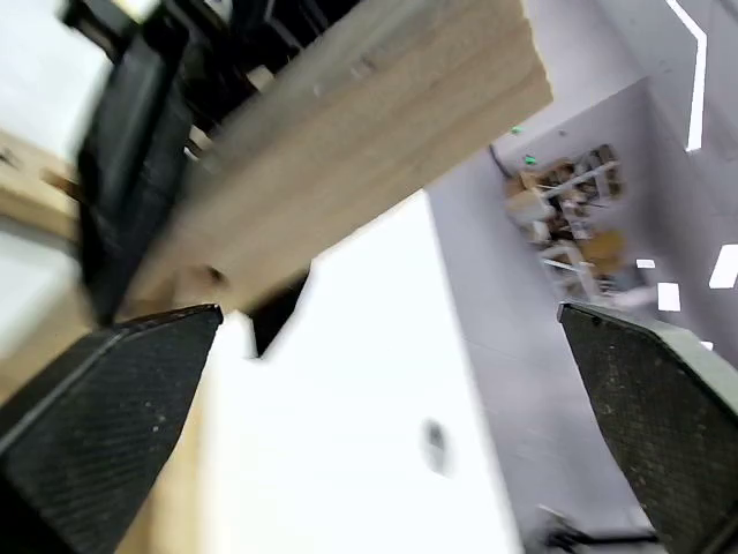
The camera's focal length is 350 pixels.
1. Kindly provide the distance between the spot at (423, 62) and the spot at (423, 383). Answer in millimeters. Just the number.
405
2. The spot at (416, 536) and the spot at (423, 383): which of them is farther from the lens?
spot at (423, 383)
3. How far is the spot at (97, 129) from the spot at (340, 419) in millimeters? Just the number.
274
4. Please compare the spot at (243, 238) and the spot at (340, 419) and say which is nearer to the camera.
spot at (243, 238)
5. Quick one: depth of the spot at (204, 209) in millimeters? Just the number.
84
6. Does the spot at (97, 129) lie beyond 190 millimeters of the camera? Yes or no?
No
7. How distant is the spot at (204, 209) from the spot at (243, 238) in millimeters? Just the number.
12
